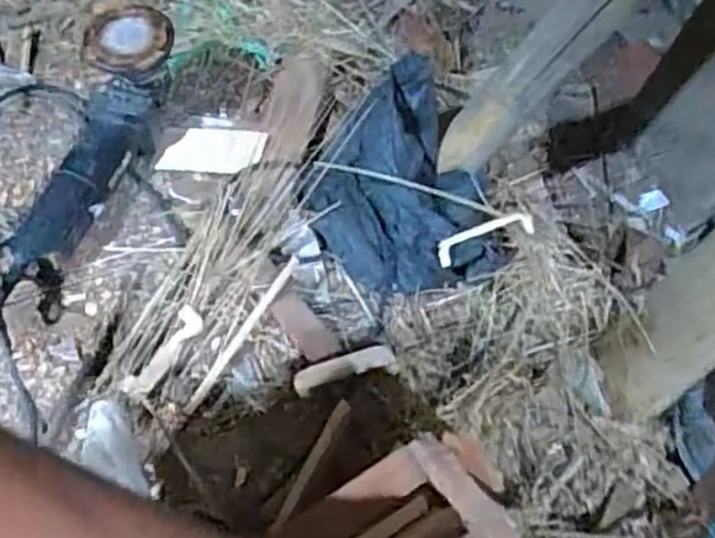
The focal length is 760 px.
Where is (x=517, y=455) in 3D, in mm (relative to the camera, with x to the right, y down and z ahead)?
(140, 164, 670)

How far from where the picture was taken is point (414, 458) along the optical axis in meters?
0.527

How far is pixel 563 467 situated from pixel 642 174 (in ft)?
1.256

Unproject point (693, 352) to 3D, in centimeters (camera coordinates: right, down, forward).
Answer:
(27.7, 6.9, 63.1)

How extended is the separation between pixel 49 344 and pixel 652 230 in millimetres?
640

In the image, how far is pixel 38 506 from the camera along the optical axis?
26.3cm

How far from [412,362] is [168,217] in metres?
0.297

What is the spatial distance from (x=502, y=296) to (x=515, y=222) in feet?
0.242

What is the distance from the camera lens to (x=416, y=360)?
28.40 inches

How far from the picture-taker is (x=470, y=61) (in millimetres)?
965

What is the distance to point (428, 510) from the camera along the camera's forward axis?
0.510m

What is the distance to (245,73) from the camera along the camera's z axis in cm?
91.4

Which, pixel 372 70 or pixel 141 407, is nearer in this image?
pixel 141 407

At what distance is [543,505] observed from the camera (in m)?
0.643

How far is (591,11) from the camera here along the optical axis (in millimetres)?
638

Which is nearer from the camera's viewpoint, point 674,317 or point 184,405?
point 674,317

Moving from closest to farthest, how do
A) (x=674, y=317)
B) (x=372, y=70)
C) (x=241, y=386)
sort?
(x=674, y=317)
(x=241, y=386)
(x=372, y=70)

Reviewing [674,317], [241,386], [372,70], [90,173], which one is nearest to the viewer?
[674,317]

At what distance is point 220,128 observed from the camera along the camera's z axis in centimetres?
85.4

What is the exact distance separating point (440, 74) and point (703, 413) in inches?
18.60

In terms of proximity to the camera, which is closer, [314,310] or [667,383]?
[667,383]

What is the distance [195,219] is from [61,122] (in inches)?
8.20

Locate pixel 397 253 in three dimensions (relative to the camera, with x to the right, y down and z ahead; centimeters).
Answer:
(4.0, -1.5, 76.6)
